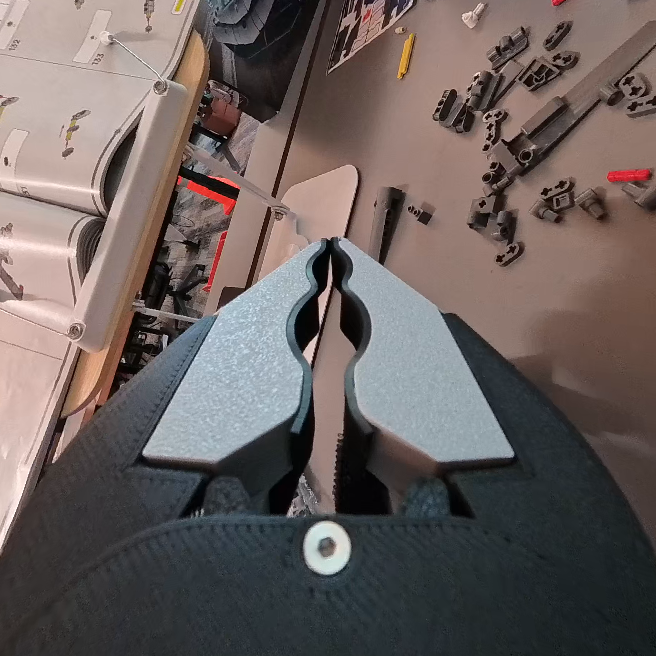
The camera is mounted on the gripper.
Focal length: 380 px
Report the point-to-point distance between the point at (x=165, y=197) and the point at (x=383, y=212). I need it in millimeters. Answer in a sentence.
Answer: It comes to 173 millimetres.
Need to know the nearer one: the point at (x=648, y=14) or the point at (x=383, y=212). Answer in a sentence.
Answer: It looks like the point at (x=648, y=14) is nearer.
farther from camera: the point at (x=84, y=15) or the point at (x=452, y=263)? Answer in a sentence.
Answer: The point at (x=84, y=15) is the farther one.
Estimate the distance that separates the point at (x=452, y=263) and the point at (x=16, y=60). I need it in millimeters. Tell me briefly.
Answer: Roughly 403 millimetres.
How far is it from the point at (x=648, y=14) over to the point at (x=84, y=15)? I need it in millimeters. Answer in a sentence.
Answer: It's about 410 millimetres.
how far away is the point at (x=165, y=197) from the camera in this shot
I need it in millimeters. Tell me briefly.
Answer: Somewhere near 294 millimetres.
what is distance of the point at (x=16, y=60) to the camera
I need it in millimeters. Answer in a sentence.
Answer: The camera is 306 millimetres from the point at (x=16, y=60).
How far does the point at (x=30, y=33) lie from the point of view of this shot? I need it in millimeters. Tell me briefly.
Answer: Estimated at 310 millimetres.
